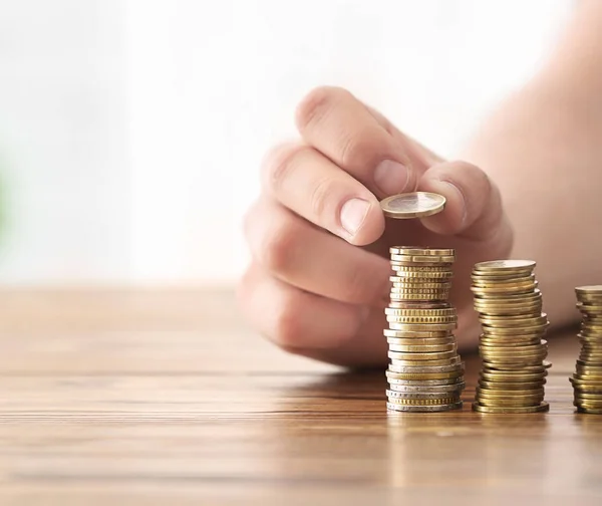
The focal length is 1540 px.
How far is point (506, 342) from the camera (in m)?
0.503
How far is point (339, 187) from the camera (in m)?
0.550
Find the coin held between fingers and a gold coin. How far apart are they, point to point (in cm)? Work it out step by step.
Coin held between fingers: at (412, 205), depth ≈ 52.6 cm
Gold coin: at (424, 375), depth ≈ 51.1 cm
Difference across the image ≈ 5.7 cm
Depth difference = 52.6 - 51.1 = 1.5 cm
Straight-line distance = sqrt(difference across the image^2 + depth difference^2) = sqrt(5.7^2 + 1.5^2) = 5.9 cm
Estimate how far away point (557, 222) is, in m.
0.741
